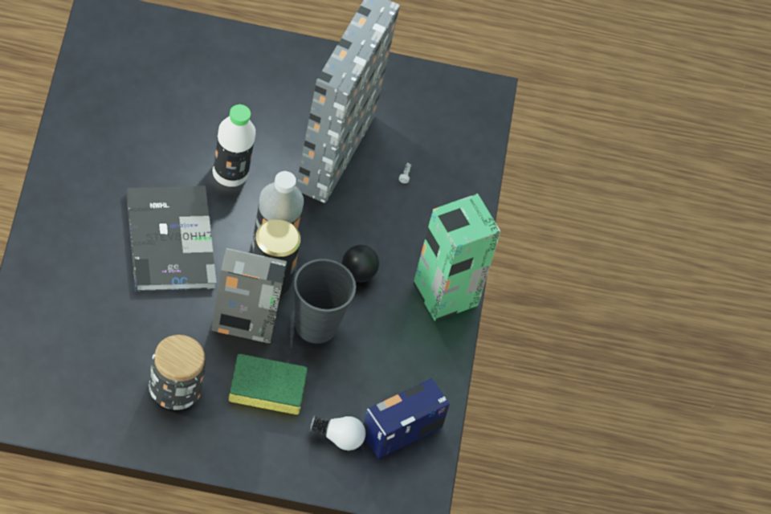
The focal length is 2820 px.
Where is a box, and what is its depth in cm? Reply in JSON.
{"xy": [248, 295], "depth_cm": 411.0}
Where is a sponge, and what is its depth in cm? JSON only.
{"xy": [267, 384], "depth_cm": 413.6}
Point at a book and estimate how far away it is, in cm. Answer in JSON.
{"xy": [170, 238], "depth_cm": 426.4}
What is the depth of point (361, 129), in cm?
439.2
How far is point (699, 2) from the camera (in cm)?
568.8
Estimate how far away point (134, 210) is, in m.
4.284
